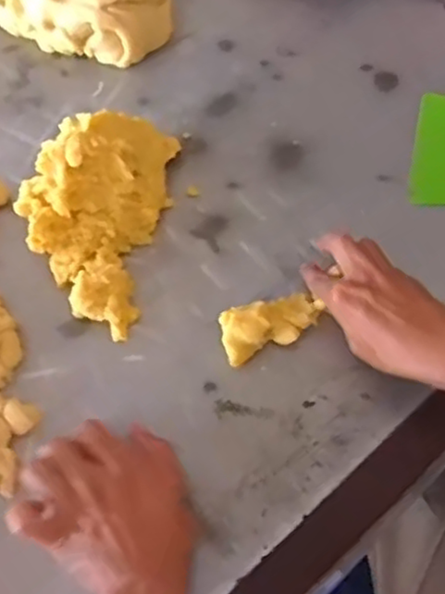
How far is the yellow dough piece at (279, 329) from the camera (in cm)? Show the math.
Edge pixels: (223, 348), (323, 304)
True span ≈ 8.8 cm
Span in pixels = √((323 - 223)² + (348 - 304)²) = 109 px
Focal length ≈ 690 px
Distance = focal length × true span / span in pixels = 690 × 8.8 / 109 = 55.7 cm
